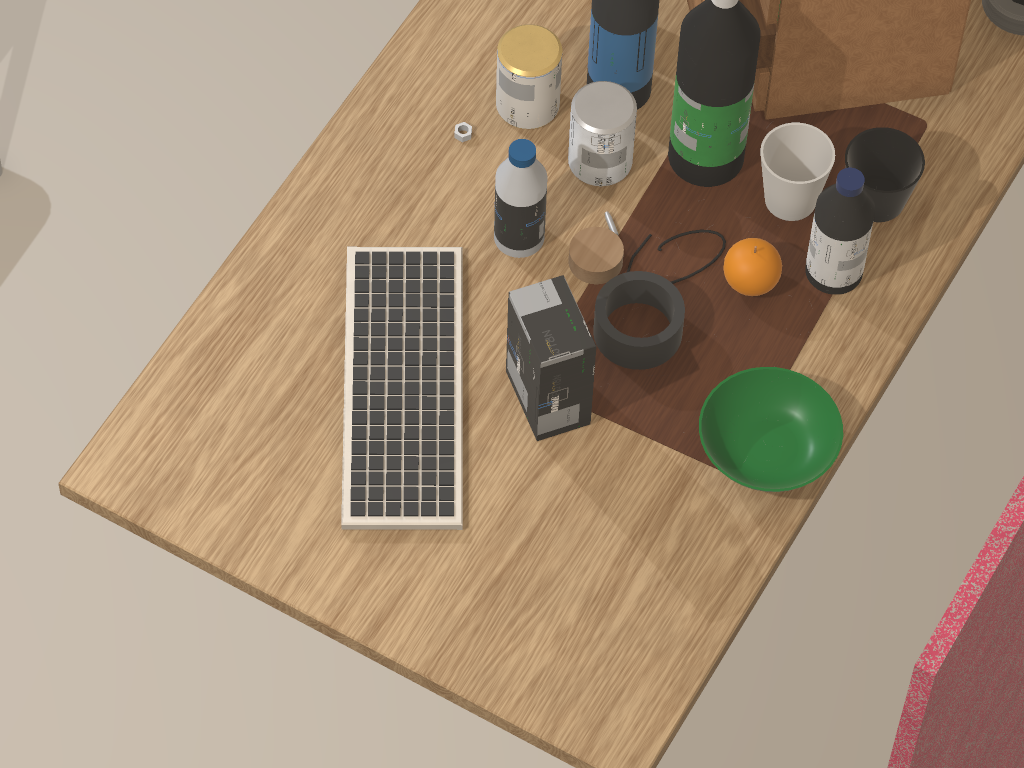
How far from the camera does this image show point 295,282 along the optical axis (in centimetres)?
382.9

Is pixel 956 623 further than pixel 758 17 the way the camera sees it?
No

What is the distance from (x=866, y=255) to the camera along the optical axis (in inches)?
149.76

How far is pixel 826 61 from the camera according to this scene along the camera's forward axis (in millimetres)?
3880

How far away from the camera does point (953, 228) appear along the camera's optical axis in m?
3.884

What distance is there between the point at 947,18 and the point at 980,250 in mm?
1163

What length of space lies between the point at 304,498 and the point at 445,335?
0.250 metres

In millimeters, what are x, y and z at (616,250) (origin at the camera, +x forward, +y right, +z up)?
(3828, 117, 150)

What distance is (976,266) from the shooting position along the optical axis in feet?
16.283

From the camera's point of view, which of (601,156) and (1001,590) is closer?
(1001,590)

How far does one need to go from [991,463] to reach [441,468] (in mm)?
1334

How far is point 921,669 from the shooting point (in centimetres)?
297.4

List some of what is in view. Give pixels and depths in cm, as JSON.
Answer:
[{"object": "keyboard", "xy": [403, 389], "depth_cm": 374.2}]

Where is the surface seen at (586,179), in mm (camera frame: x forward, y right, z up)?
(3895, 85, 234)

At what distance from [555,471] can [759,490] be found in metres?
0.225

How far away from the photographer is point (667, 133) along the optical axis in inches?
155.32

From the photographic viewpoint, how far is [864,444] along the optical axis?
4.803m
